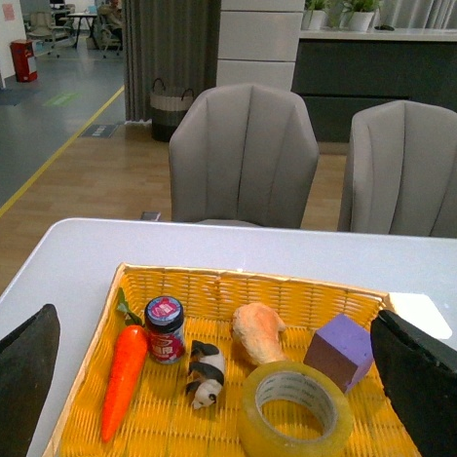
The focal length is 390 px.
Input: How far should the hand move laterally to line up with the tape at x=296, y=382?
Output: right 4.9 in
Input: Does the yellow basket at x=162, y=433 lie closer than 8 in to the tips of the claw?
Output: no
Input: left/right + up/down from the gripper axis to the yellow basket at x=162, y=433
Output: left 0.9 in, down 12.4 in
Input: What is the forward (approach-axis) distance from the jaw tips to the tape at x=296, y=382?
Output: approximately 8.3 in
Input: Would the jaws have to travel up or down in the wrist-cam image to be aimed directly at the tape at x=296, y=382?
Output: down
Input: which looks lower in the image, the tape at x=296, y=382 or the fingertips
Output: the tape at x=296, y=382
